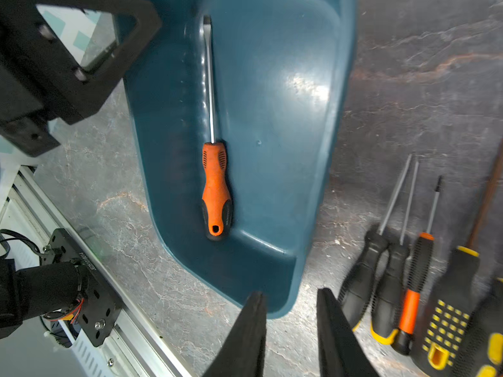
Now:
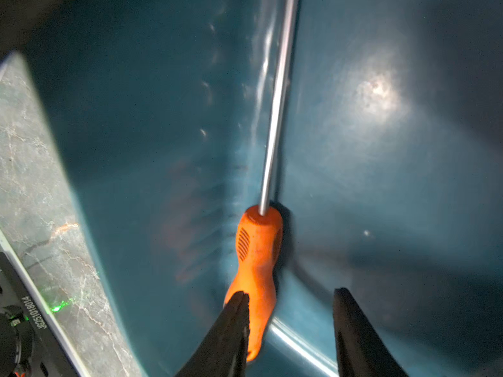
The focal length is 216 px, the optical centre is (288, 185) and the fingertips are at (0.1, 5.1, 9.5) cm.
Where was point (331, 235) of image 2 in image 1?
[243, 150]
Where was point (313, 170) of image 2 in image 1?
[234, 116]
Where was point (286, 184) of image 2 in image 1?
[223, 128]
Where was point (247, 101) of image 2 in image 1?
[199, 90]
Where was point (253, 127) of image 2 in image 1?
[204, 102]
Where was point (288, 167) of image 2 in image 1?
[222, 119]
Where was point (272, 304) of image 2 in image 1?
[226, 196]
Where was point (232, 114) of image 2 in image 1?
[192, 98]
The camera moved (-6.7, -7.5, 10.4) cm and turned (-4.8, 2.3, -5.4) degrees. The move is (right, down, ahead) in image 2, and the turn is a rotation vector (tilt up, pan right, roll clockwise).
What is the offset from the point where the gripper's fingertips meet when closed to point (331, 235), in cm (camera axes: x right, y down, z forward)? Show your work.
Same point in image 1: (243, 150)
Lens distortion: small, but non-square pixels can throw off triangulation
Estimated depth: about 10.0 cm
Right of the camera = (x - centre x) * depth / focal length = (331 - 288) * 10.0 / 216 = 2.0 cm
Down from the camera = (y - centre y) * depth / focal length = (235 - 185) * 10.0 / 216 = 2.3 cm
From the fingertips = (right, down, depth) - fingertips = (2.0, 2.3, 10.0) - (0.1, 5.1, 9.5) = (1.9, -2.8, 0.5) cm
Between the fingers? no
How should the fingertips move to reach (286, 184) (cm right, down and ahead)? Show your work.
Same point in image 1: (223, 128)
Lens distortion: small, but non-square pixels can throw off triangulation
Estimated depth: about 10.0 cm
Right of the camera = (x - centre x) * depth / focal length = (286 - 288) * 10.0 / 216 = -0.1 cm
Down from the camera = (y - centre y) * depth / focal length = (184 - 185) * 10.0 / 216 = 0.0 cm
From the fingertips = (right, down, depth) - fingertips = (-0.1, 0.0, 10.0) - (0.1, 5.1, 9.5) = (-0.2, -5.1, 0.5) cm
Between the fingers? no
